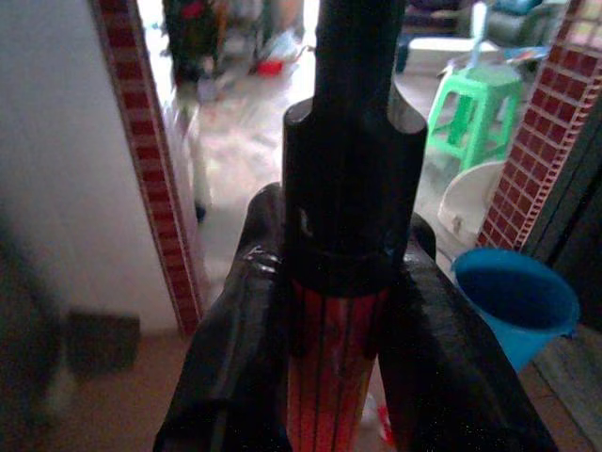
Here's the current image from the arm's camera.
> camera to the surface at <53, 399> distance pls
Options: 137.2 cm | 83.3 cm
83.3 cm
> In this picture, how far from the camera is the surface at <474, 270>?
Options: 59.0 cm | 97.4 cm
97.4 cm
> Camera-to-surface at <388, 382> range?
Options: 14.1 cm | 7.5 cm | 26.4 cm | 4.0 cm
7.5 cm
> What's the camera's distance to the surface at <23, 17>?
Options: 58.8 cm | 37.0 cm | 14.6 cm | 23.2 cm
58.8 cm
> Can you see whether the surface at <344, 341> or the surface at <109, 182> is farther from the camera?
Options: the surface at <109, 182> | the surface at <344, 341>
the surface at <109, 182>
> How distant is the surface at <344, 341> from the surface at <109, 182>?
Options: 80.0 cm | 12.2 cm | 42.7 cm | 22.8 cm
80.0 cm
